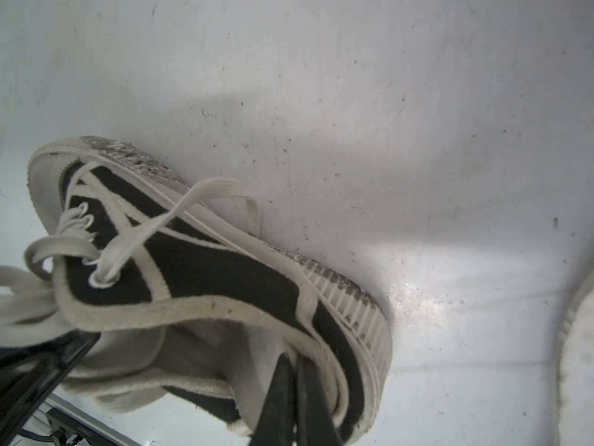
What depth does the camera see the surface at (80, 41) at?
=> 171mm
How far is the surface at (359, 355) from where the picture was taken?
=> 100mm
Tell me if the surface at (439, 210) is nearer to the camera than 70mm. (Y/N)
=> N
